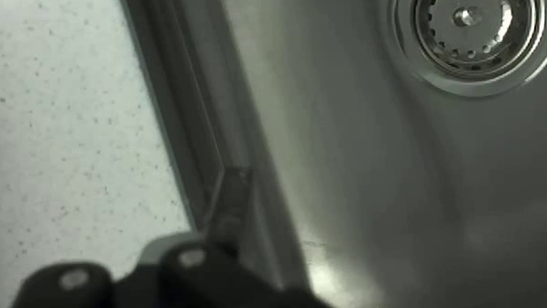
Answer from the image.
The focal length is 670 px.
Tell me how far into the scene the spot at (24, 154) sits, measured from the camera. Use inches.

12.5 inches.

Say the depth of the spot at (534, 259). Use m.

0.474 meters.

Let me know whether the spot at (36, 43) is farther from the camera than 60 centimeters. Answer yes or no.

No.

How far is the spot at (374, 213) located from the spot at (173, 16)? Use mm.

193 millimeters.

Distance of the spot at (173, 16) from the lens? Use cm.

42.0 centimeters.

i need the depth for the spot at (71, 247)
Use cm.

32.6 centimeters.

